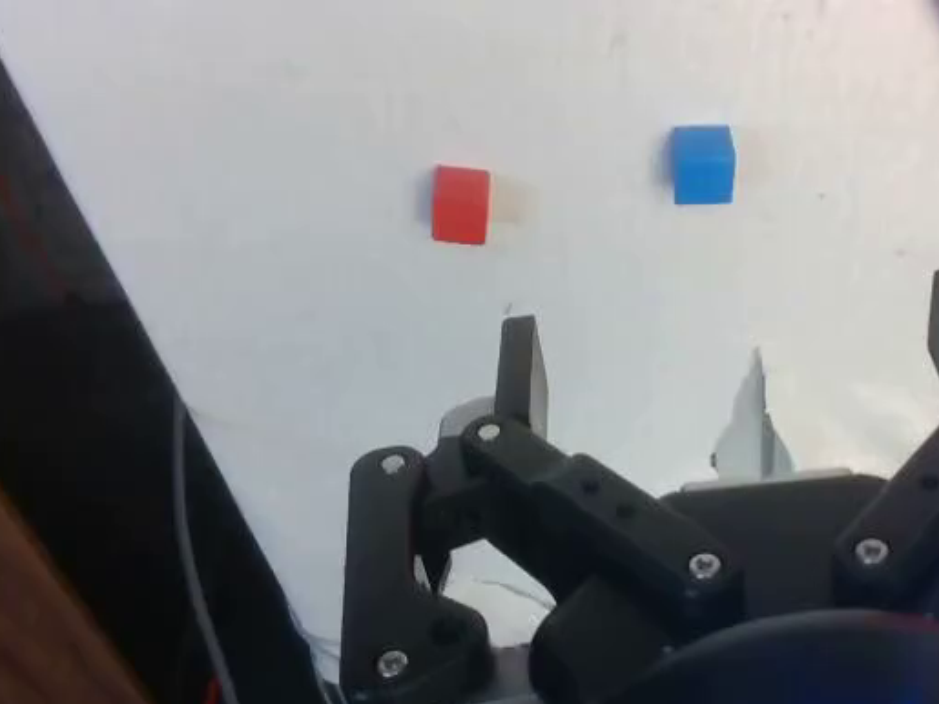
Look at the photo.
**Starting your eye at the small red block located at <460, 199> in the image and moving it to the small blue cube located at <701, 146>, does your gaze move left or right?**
Right

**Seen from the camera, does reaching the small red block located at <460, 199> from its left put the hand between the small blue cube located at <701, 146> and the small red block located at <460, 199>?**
No

